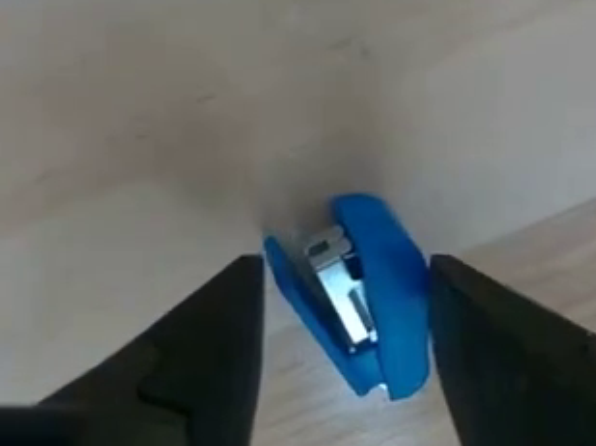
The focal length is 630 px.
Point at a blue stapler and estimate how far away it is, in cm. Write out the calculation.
Position in the image: (352, 275)
Endpoints: (323, 233), (427, 377)
Span in the image = √((427 - 323)² + (377 - 233)²) = 178 px
Actual span ≈ 3.4 cm
Depth = focal length × actual span / span in the image = 630 × 3.4 / 178 = 12.0 cm
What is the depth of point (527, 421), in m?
0.071
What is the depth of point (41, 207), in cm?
10.9
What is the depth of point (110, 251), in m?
0.115
